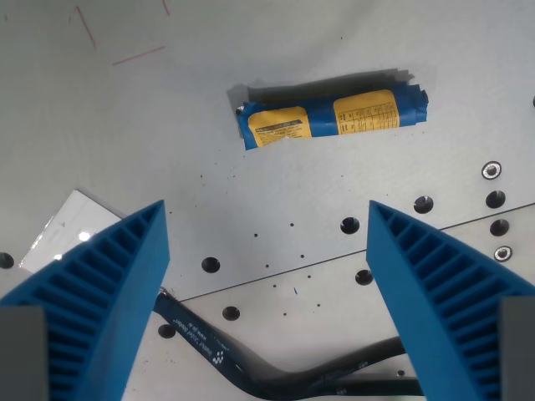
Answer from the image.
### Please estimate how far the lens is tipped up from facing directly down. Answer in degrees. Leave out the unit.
24

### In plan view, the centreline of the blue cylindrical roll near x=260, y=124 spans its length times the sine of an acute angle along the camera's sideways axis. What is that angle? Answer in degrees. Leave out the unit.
82

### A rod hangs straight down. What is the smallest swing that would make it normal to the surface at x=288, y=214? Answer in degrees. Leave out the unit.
0

